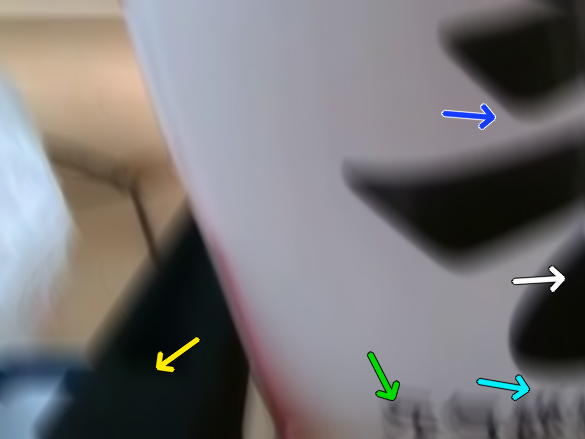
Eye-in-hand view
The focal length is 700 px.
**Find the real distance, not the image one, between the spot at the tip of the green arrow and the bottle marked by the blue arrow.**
33mm.

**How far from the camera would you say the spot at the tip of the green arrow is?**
71mm.

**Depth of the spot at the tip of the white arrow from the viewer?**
60mm.

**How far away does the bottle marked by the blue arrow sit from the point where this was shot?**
51mm.

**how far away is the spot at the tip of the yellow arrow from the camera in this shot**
85mm.

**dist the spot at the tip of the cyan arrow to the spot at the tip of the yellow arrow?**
42mm.

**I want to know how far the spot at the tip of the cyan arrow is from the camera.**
68mm.

